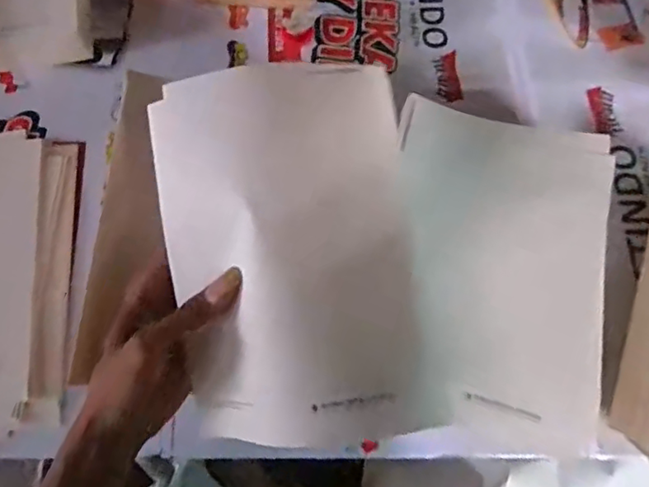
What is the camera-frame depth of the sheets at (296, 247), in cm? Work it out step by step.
Opposite edges: (267, 64), (306, 448)
True size across the line of sight ≈ 23.2 cm
Apparent size = √((306 − 267)² + (448 − 64)²) = 386 px
Focal length ≈ 560 px
Depth = focal length × true size / apparent size = 560 × 23.2 / 386 = 33.7 cm
